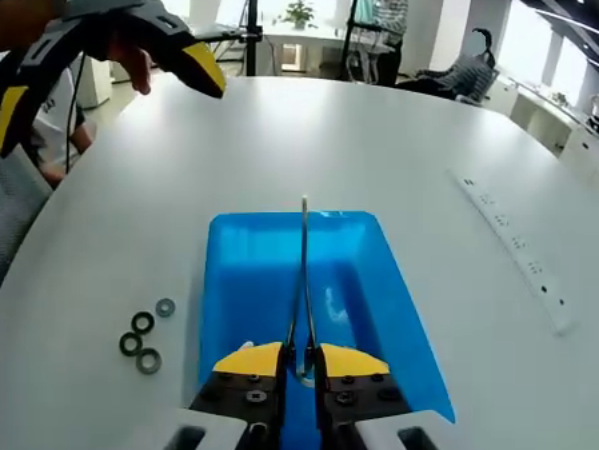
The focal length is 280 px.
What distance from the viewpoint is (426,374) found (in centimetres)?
12.3

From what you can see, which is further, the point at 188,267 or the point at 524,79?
the point at 524,79

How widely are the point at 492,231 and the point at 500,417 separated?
9.01 inches

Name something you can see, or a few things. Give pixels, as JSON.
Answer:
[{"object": "tweezers", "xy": [302, 273]}]

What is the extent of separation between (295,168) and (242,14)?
65.8 centimetres

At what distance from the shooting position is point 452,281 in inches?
9.22

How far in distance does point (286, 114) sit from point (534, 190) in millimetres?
494

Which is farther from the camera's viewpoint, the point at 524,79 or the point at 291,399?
the point at 524,79

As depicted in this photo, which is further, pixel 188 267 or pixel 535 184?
pixel 535 184

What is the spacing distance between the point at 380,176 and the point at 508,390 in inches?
11.38

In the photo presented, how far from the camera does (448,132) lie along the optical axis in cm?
51.5

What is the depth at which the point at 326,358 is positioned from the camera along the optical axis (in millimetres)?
97

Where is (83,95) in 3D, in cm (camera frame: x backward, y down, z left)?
(-229.1, -147.2, 251.5)

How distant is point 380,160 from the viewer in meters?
0.384

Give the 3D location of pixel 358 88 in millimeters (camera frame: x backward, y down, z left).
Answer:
(-667, -356, -153)

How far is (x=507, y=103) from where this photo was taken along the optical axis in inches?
84.10

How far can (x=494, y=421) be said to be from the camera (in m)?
0.133

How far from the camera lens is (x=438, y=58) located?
3.322 metres
